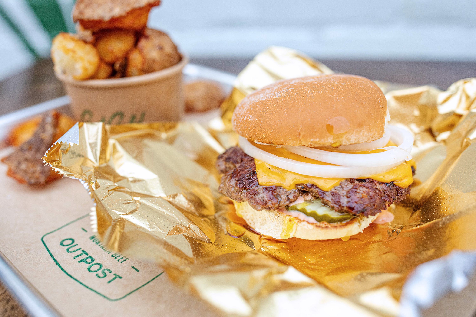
Prompt: Taking 50 centimetres as the threshold, is the bottom bun at column 297, row 226 beyond it from the camera? Reply YES or NO.
Response: NO.

Prompt: Which object, the kraft paper cup or the top bun at column 313, row 112, has more distance to the camera?
Response: The kraft paper cup.

Prompt: What's the depth of the grilled beef patty in this frame in cm? Write numbers in words.
Response: Twenty-six centimetres.

Prompt: how far away is the melted cheddar cheese slice at column 323, row 183 from the camera in this shot
Use cm. Write numbers in words.
Response: Twenty-five centimetres.

Prompt: The spot at column 312, row 214 — depth in cm? Write numbers in words.
Response: Twenty-six centimetres.

